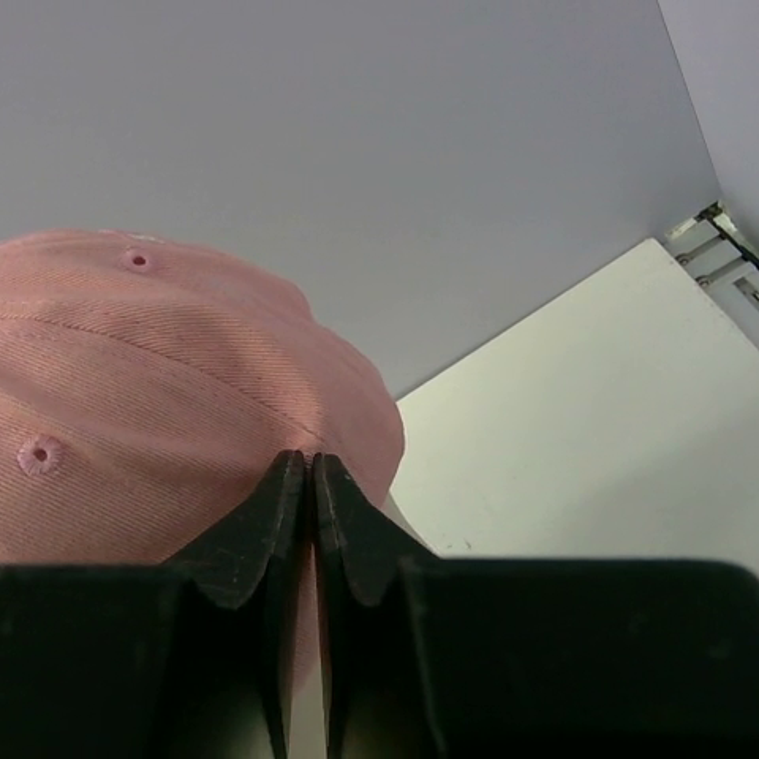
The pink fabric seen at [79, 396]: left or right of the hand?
Left.

